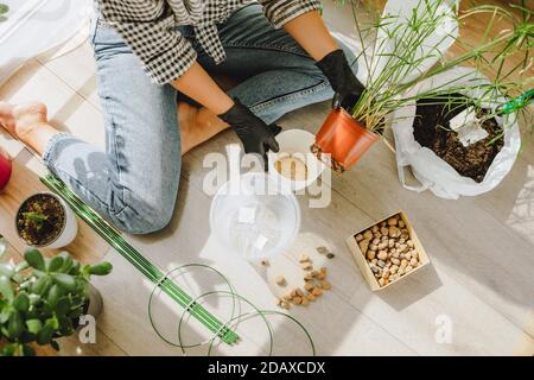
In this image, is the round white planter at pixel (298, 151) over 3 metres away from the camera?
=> no
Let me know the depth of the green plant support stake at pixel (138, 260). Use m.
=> 1.69 metres
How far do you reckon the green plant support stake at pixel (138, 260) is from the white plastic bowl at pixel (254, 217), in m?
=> 0.28 metres
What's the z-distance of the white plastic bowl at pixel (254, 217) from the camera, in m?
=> 1.71 metres
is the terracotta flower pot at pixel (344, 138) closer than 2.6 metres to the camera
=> yes
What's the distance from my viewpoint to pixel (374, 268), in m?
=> 1.67 metres
